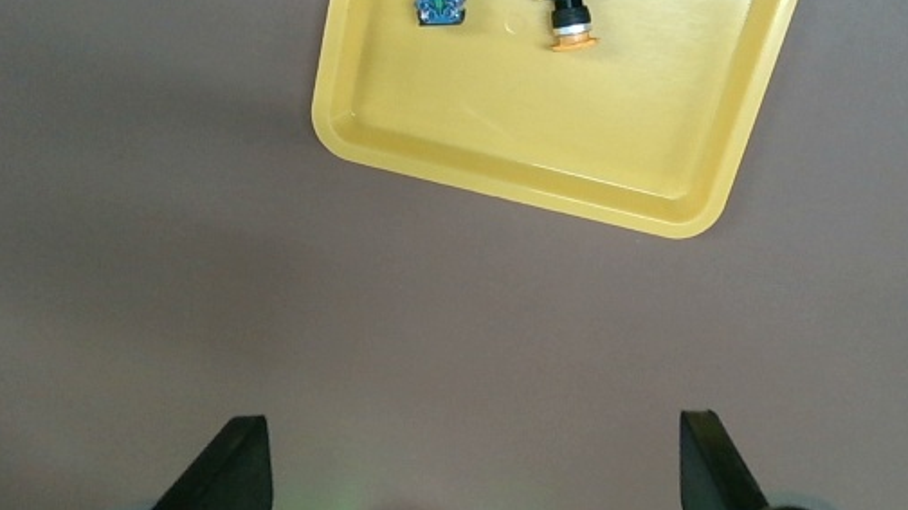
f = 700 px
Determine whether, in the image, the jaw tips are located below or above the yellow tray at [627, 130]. below
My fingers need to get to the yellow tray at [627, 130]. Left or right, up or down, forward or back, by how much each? right 101 millimetres; up 45 millimetres; forward 410 millimetres
